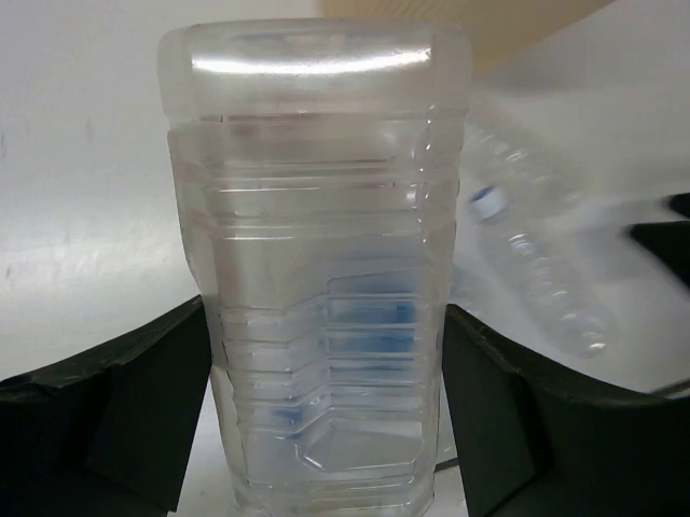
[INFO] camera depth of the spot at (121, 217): 14.1 in.
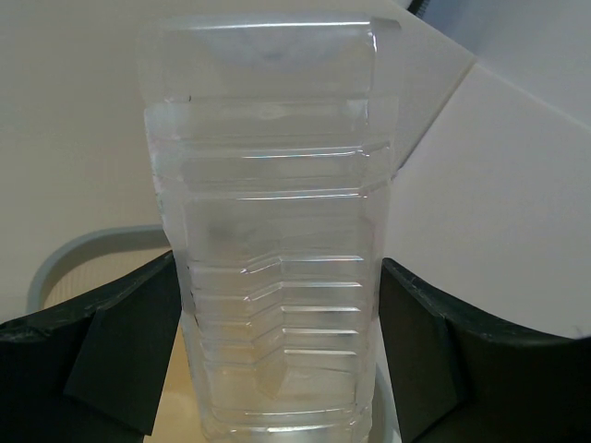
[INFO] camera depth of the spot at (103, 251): 11.1 in.
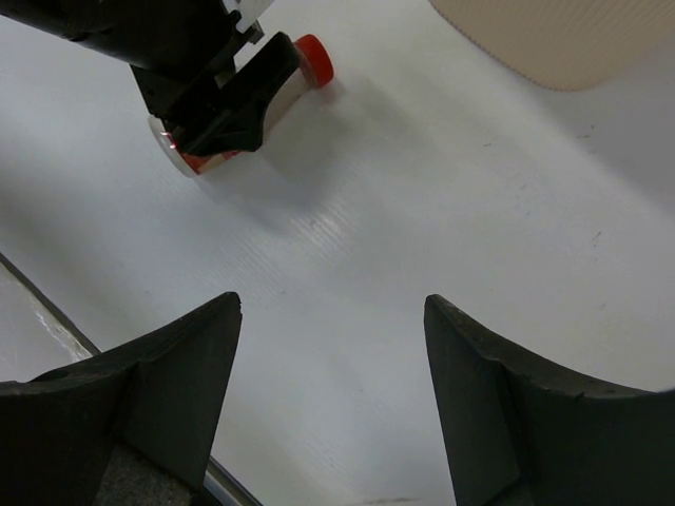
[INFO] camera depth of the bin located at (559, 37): 11.4 in.
